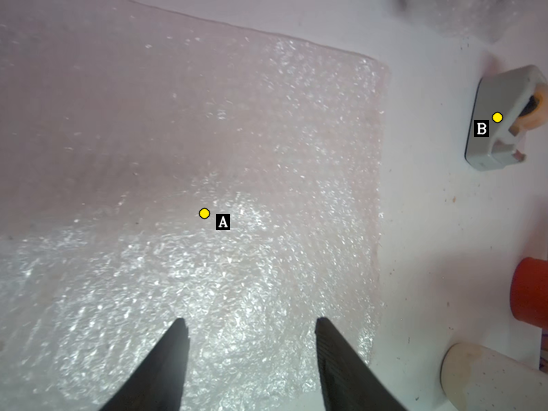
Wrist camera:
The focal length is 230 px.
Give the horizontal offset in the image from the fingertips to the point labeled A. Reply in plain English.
To line the gripper up with the point labeled A, it needs to move 35 mm to the left.

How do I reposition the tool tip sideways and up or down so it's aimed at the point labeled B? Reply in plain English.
To point right at the point labeled B, I need to shift 310 mm to the right and 47 mm up.

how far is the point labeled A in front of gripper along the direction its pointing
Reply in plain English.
Ignoring sideways offset, the point labeled A is ahead of the fingertips along the approach axis by 93 mm.

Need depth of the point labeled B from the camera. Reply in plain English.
The distance from the camera to the point labeled B is 286 mm.

